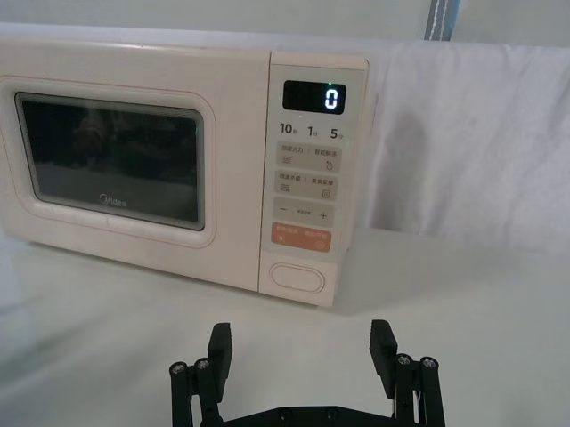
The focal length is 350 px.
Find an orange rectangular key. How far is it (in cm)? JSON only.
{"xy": [301, 237], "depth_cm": 34.0}
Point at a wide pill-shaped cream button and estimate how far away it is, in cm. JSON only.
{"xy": [297, 277], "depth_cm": 35.7}
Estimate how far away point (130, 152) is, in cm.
36.1
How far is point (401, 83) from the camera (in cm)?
58.3
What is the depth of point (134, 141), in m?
0.35
